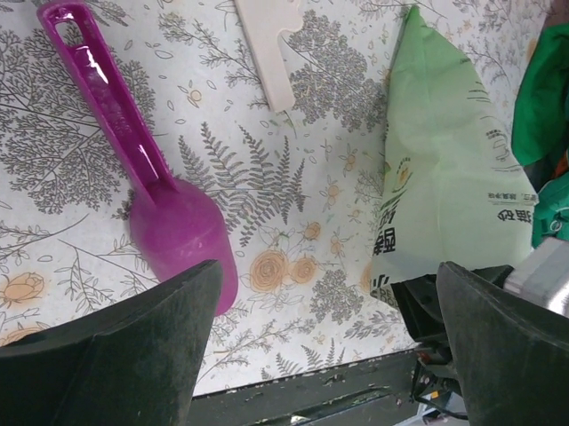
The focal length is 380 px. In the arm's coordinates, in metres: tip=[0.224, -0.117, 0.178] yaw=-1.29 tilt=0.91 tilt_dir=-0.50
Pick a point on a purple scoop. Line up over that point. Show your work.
Purple scoop: at (177, 225)
Going straight down, the gripper lands at: (190, 203)
Offset right in the image ≈ -0.012 m
Offset up in the image ≈ -0.012 m
Image right, in the arm's axes = (cos(yaw), sin(yaw)) = (cos(-1.29), sin(-1.29)) = (0.277, -0.961)
Image up, in the arm's axes = (-sin(yaw), cos(yaw)) = (0.961, 0.277)
Move = offset right × image right + offset up × image up = -0.012 × (0.277, -0.961) + (-0.012) × (0.961, 0.277) = (-0.015, 0.008) m
Goal = tip + move = (0.224, -0.117) + (-0.015, 0.008) = (0.209, -0.109) m
Length of the move = √((-0.015)² + 0.008²) = 0.017 m
Lined up already (within 0.02 m)? 0.017 < 0.02, so yes
